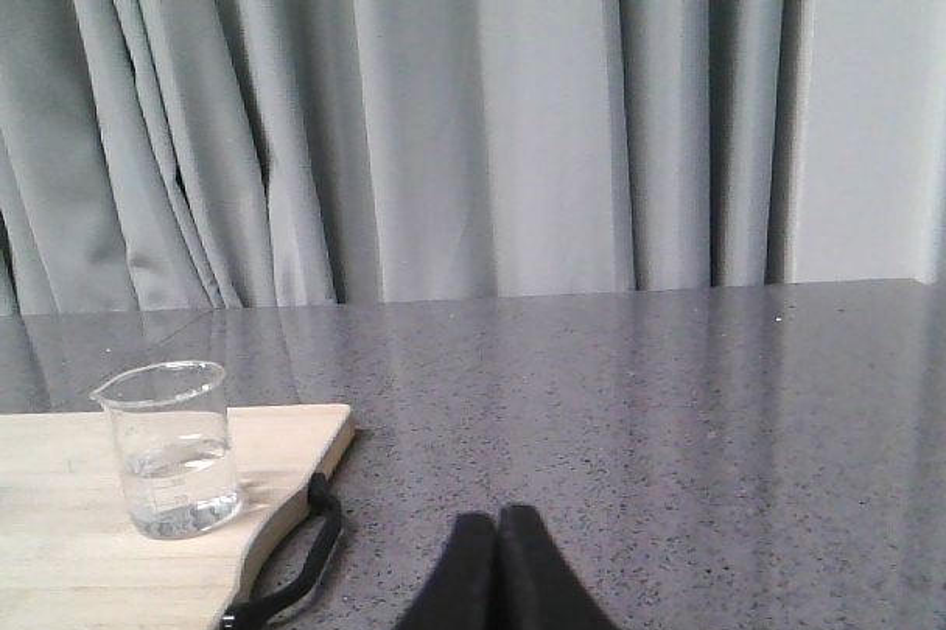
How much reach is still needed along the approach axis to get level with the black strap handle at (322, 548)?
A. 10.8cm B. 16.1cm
B
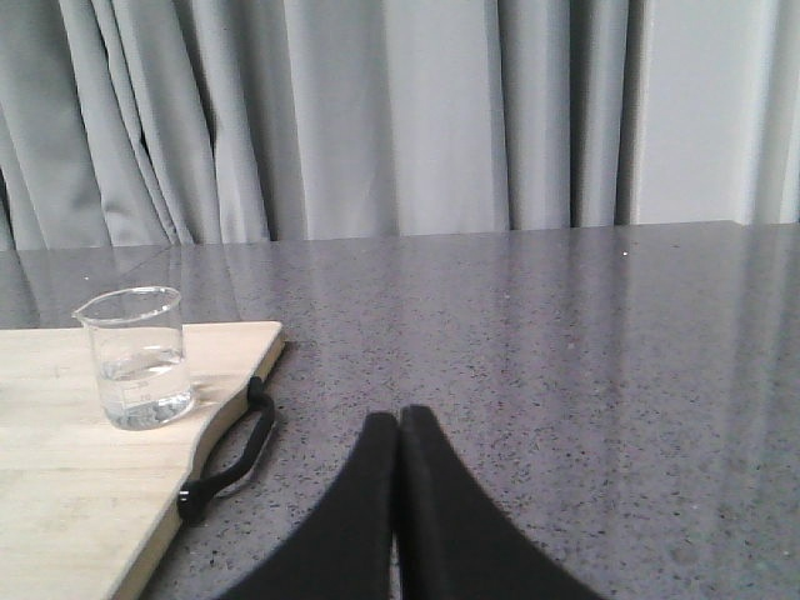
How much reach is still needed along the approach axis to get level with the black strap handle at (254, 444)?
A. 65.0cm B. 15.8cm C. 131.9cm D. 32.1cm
B
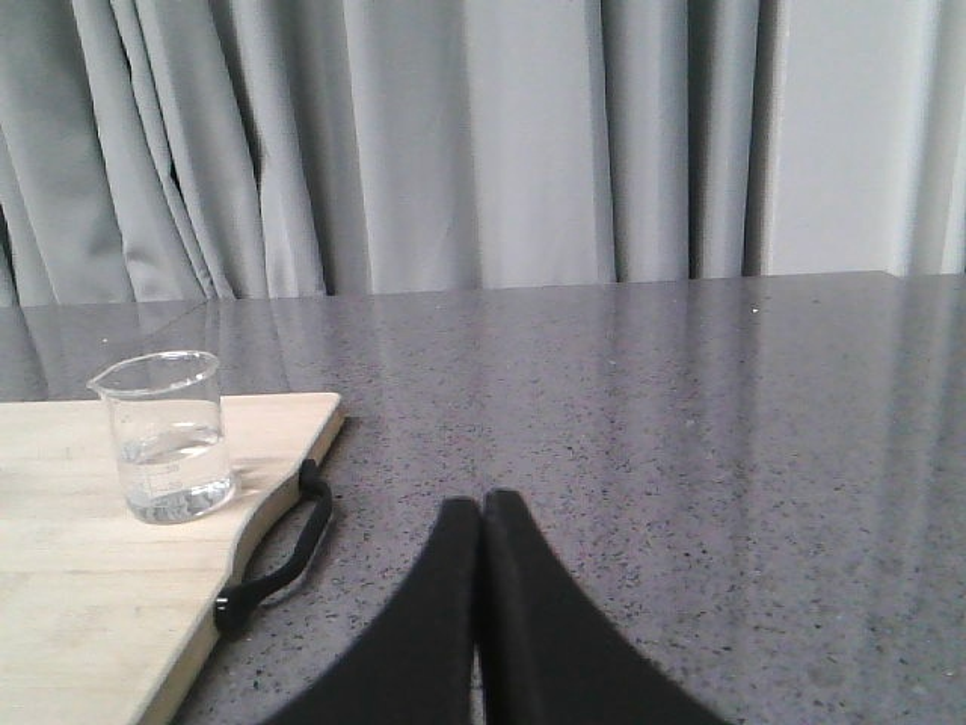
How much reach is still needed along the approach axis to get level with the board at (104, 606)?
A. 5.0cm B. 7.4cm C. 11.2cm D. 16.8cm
C
